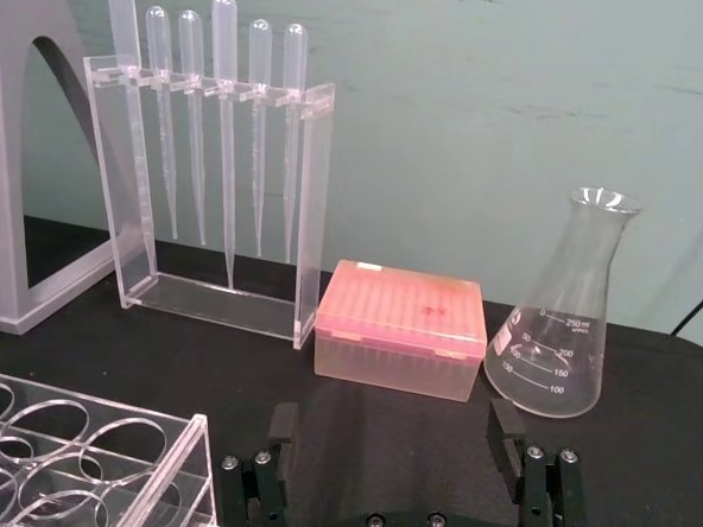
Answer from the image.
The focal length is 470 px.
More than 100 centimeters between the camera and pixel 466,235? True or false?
false
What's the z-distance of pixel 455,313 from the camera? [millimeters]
Pixel 455,313 lies at roughly 339 millimeters from the camera.
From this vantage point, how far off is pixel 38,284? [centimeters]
Pixel 38,284 lies at roughly 37.8 centimeters from the camera.
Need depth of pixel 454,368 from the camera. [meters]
The depth of pixel 454,368 is 0.324 meters.
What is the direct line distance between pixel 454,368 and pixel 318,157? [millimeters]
The real-world distance between pixel 454,368 and pixel 318,157 is approximately 173 millimeters.
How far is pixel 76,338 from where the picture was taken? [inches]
The camera is separated from pixel 76,338 by 13.7 inches.
